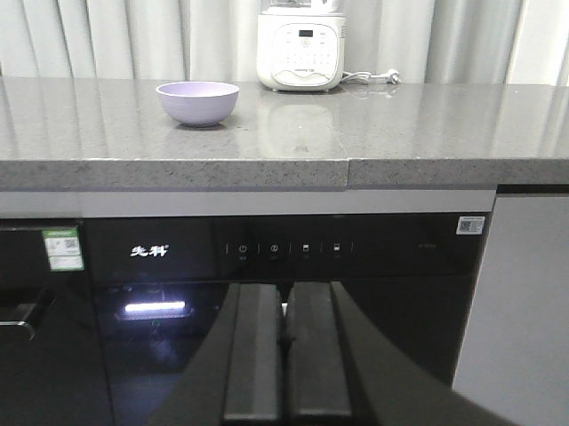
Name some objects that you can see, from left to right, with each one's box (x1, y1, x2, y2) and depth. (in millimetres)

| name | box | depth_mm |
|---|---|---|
| black disinfection cabinet | [85, 212, 486, 426] | 673 |
| light purple bowl | [156, 82, 239, 127] | 684 |

